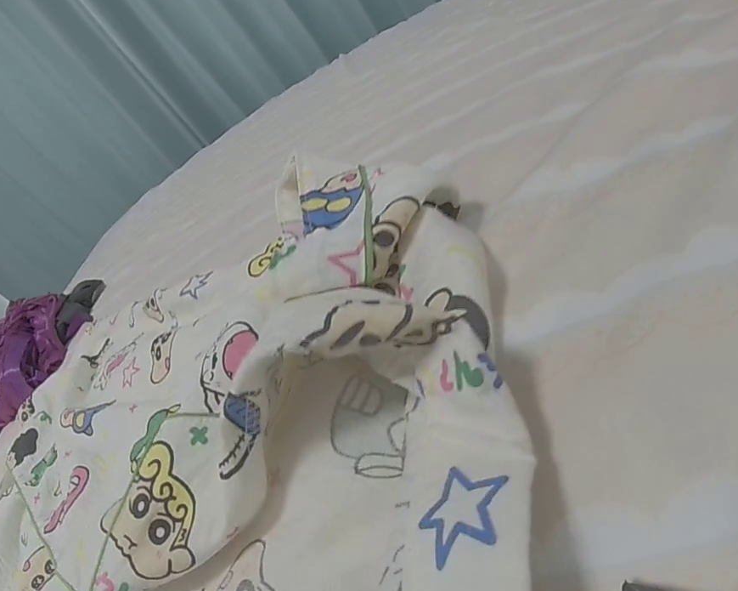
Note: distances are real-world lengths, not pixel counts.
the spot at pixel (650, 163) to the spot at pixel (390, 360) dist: 14 cm
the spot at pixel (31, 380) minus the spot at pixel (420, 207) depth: 33 cm
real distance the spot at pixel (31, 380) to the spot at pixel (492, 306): 64 cm
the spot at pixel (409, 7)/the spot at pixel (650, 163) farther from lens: The spot at pixel (409, 7)
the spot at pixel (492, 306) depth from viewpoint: 16 cm
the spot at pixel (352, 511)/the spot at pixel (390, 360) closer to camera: The spot at pixel (352, 511)
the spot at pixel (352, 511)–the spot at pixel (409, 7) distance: 152 cm
